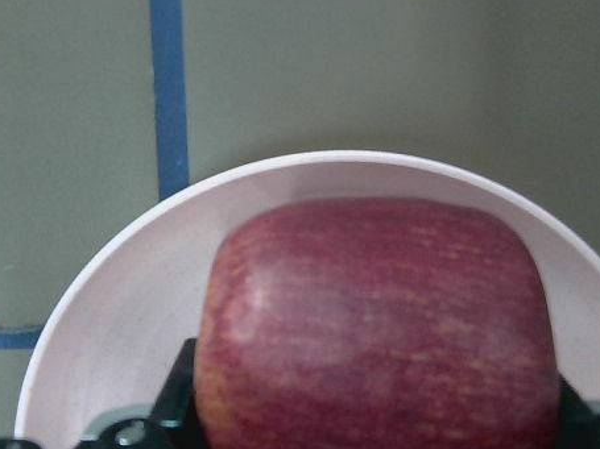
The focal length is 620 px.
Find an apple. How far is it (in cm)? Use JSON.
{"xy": [376, 378], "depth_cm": 10.6}
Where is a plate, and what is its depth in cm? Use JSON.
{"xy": [119, 325], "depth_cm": 19.2}
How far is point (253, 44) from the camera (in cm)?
19.3
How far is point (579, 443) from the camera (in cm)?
11.1
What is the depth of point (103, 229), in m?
0.20
